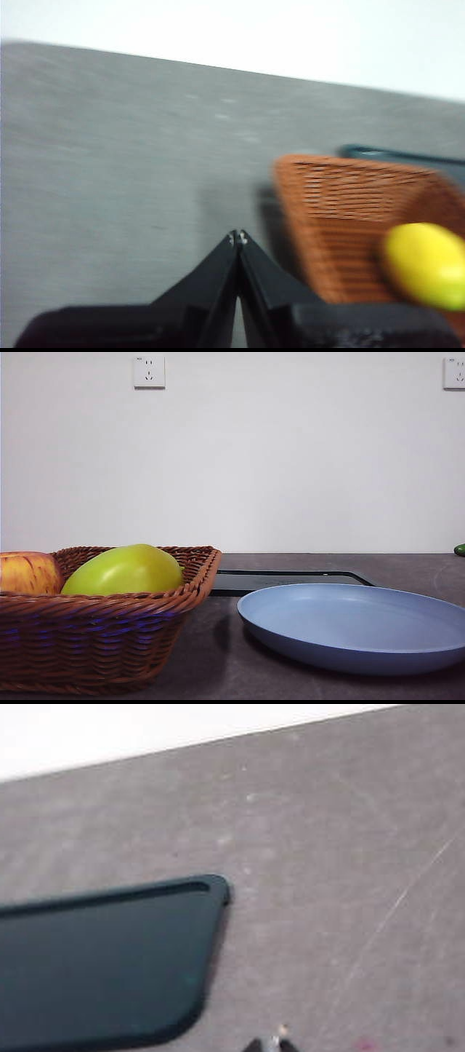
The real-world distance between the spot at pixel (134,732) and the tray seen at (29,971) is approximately 0.438 m.
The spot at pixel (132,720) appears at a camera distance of 0.778 m.
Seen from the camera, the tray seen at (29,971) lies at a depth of 0.410 m.
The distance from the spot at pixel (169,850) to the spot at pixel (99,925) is 0.116 m.
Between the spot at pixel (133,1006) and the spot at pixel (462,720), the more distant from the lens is the spot at pixel (462,720).
